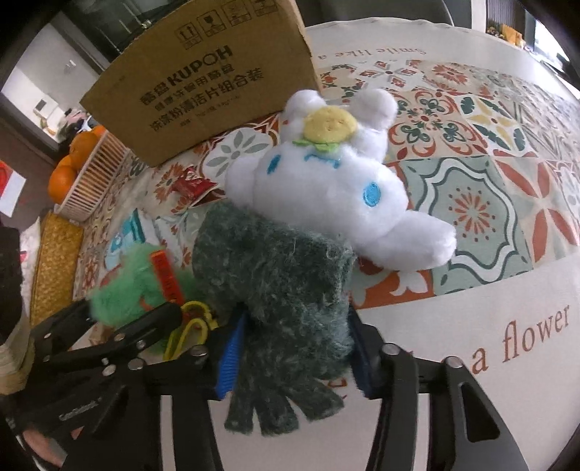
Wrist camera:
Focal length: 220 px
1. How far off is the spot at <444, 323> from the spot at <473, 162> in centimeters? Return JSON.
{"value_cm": 13}
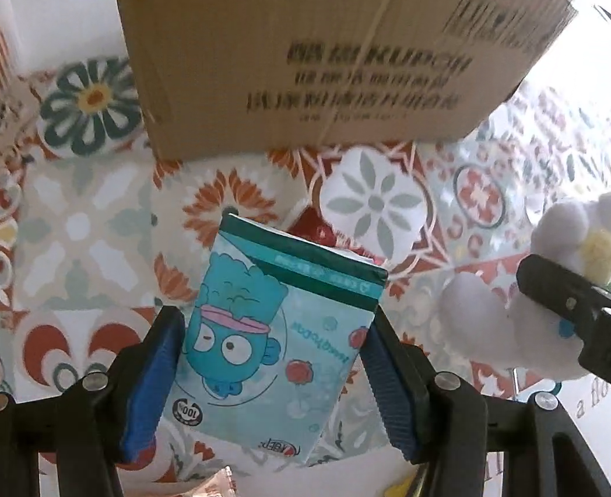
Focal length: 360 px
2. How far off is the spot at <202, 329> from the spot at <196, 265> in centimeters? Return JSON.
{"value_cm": 10}
